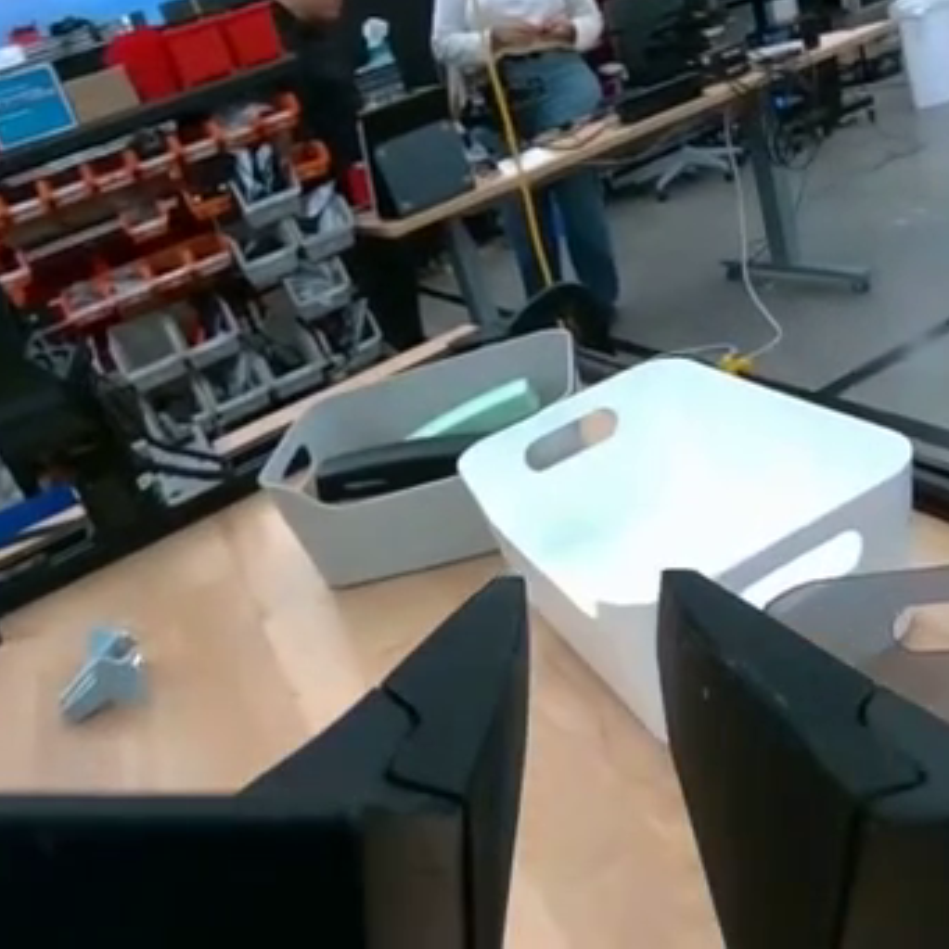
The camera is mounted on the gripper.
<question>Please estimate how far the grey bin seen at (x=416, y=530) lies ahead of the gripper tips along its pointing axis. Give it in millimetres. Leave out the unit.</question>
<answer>380</answer>
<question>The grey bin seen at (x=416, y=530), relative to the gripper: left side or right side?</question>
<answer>left</answer>
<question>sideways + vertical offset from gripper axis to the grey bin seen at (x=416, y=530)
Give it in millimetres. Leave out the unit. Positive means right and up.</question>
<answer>[-61, -170]</answer>
